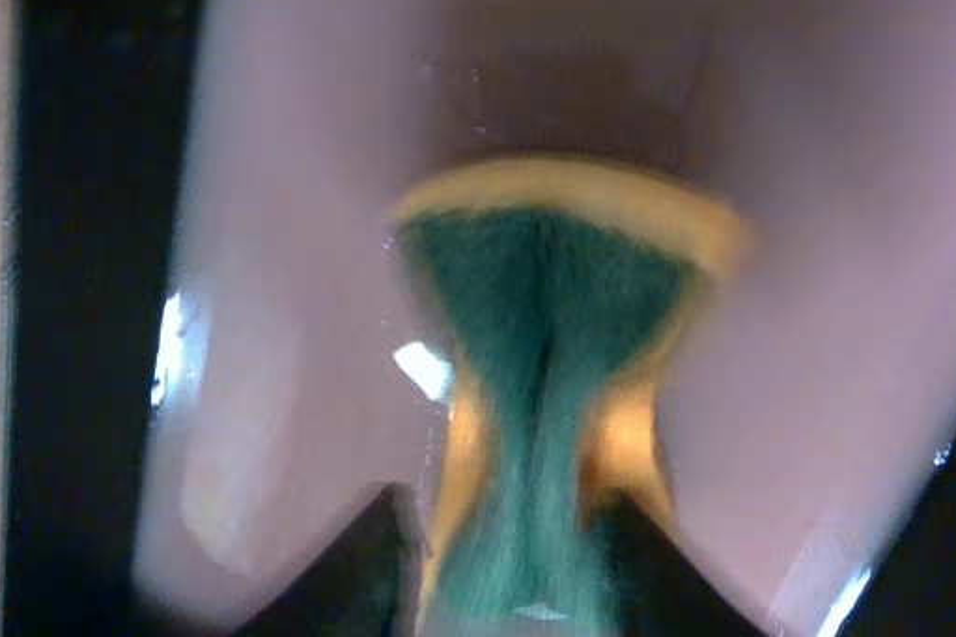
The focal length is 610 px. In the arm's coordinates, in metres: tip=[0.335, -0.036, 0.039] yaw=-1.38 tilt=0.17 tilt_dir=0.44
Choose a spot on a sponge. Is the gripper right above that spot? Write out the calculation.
Sponge: at (568, 254)
Where the gripper would land: (502, 479)
Error right in the picture ~ 0.009 m
Error up in the picture ~ 0.041 m
Picture right, in the arm's axes = (cos(yaw), sin(yaw)) = (cos(-1.38), sin(-1.38)) = (0.190, -0.982)
Picture up, in the arm's axes = (-sin(yaw), cos(yaw)) = (0.982, 0.190)
Move = error right * picture right + error up * picture up = 0.009 * (0.190, -0.982) + 0.041 * (0.982, 0.190) = (0.042, -0.001) m
Goal = tip + move = (0.335, -0.036) + (0.042, -0.001) = (0.377, -0.037) m
Distance to move = sqrt(0.042**2 + (-0.001)**2) = 0.042 m
Lined up (within 0.02 m)? 0.042 >= 0.02, so no
